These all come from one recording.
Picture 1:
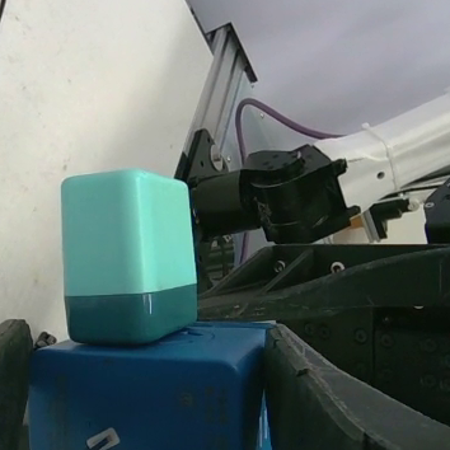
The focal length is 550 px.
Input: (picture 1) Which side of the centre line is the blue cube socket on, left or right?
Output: Left.
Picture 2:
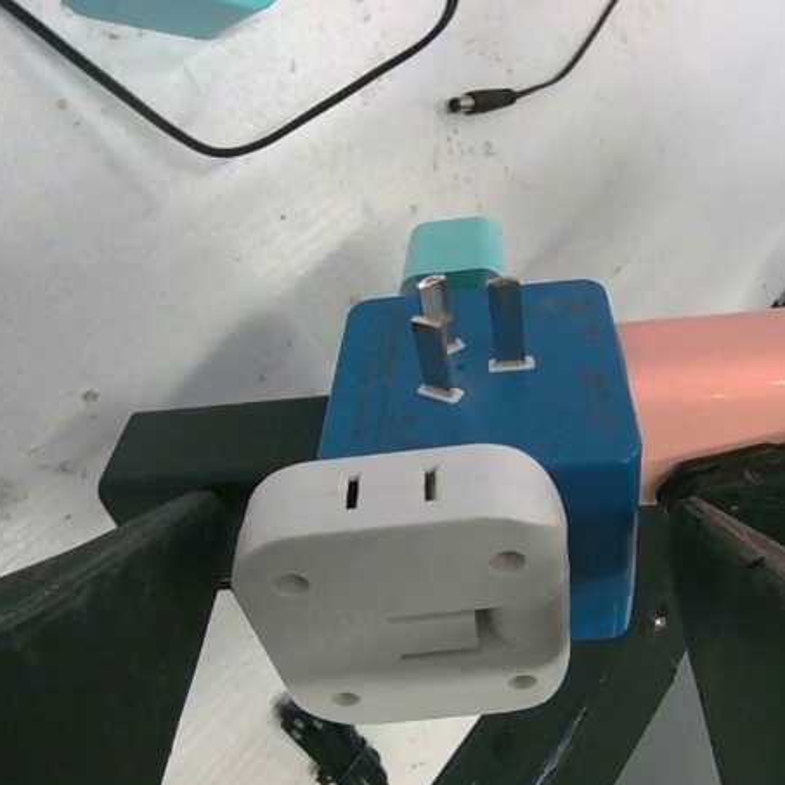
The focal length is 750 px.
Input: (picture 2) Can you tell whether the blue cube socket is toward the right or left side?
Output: Right.
